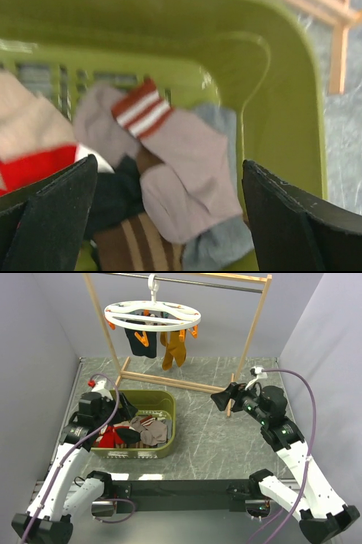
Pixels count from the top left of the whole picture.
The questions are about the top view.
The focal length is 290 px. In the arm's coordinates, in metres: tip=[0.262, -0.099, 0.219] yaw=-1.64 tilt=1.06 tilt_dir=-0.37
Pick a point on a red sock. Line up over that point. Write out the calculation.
Red sock: pixel (14, 165)
Where the gripper would land: (103, 161)
Offset right in the image ≈ -0.077 m
Offset up in the image ≈ -0.003 m
Image right, in the arm's axes = (cos(yaw), sin(yaw)) = (cos(-1.64), sin(-1.64)) = (-0.069, -0.998)
Image up, in the arm's axes = (-sin(yaw), cos(yaw)) = (0.998, -0.069)
Move = offset right × image right + offset up × image up = -0.077 × (-0.069, -0.998) + (-0.003) × (0.998, -0.069) = (0.002, 0.077) m
New position = tip + move = (0.262, -0.099) + (0.002, 0.077) = (0.264, -0.022) m
Length of the move = √(0.002² + 0.077²) = 0.077 m
Lined up before moving (within 0.02 m)? 0.077 ≥ 0.02, so no
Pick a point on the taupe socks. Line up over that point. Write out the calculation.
Taupe socks: pixel (192, 165)
Where the gripper would land: (103, 161)
Offset right in the image ≈ 0.095 m
Offset up in the image ≈ -0.002 m
Image right, in the arm's axes = (cos(yaw), sin(yaw)) = (cos(-1.64), sin(-1.64)) = (-0.069, -0.998)
Image up, in the arm's axes = (-sin(yaw), cos(yaw)) = (0.998, -0.069)
Move = offset right × image right + offset up × image up = 0.095 × (-0.069, -0.998) + (-0.002) × (0.998, -0.069) = (-0.009, -0.095) m
New position = tip + move = (0.262, -0.099) + (-0.009, -0.095) = (0.253, -0.194) m
Length of the move = √((-0.009)² + (-0.095)²) = 0.095 m
Lined up before moving (within 0.02 m)? 0.095 ≥ 0.02, so no
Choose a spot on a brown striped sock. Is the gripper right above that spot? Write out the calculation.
Brown striped sock: pixel (130, 253)
Where the gripper would land: (103, 161)
Offset right in the image ≈ 0.024 m
Offset up in the image ≈ -0.086 m
Image right, in the arm's axes = (cos(yaw), sin(yaw)) = (cos(-1.64), sin(-1.64)) = (-0.069, -0.998)
Image up, in the arm's axes = (-sin(yaw), cos(yaw)) = (0.998, -0.069)
Move = offset right × image right + offset up × image up = 0.024 × (-0.069, -0.998) + (-0.086) × (0.998, -0.069) = (-0.087, -0.018) m
New position = tip + move = (0.262, -0.099) + (-0.087, -0.018) = (0.175, -0.117) m
Length of the move = √((-0.087)² + (-0.018)²) = 0.089 m
Lined up (within 0.02 m)? 0.089 ≥ 0.02, so no
